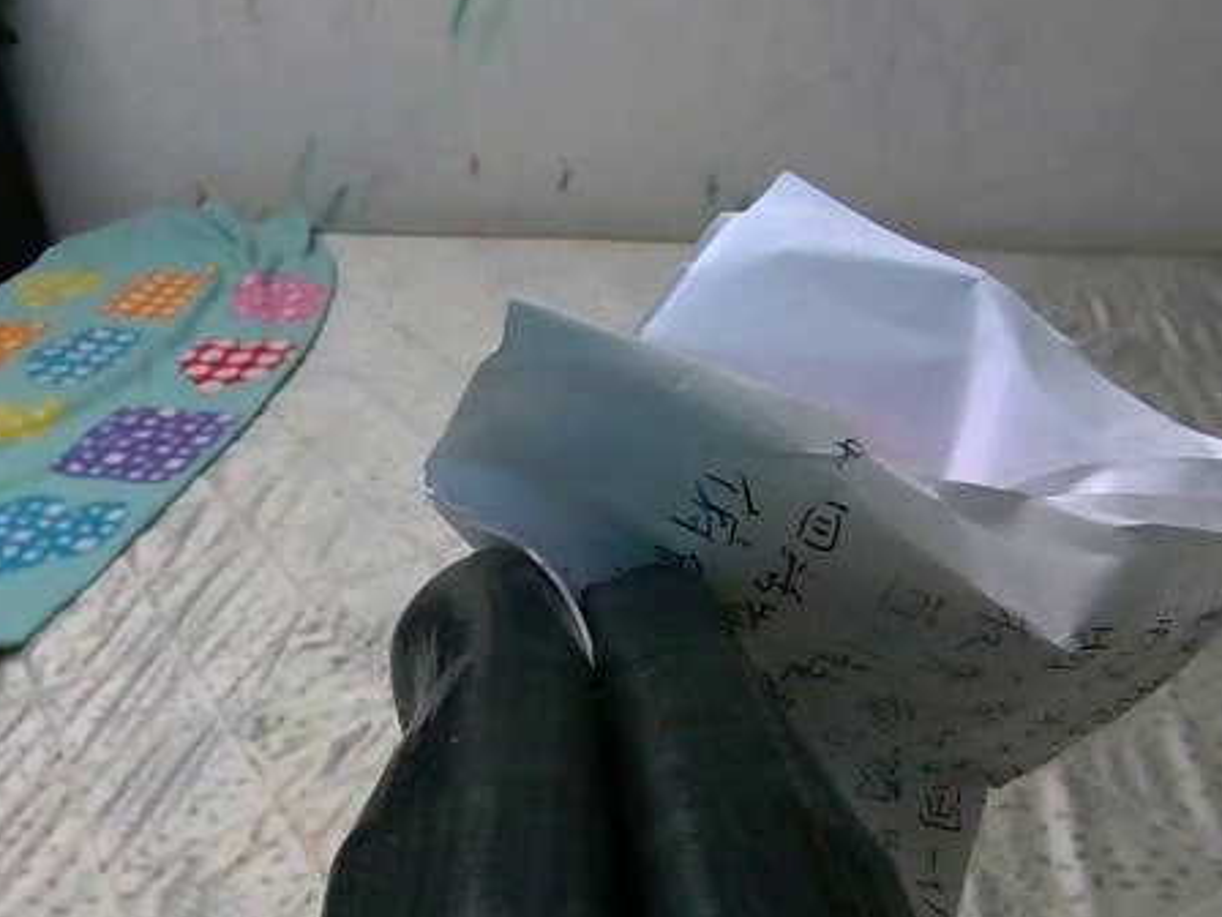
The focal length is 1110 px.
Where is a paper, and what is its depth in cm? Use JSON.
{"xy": [961, 547], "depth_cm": 9.6}
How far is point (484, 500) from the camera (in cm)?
10.2
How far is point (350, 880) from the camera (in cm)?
6.4
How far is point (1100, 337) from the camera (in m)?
1.027
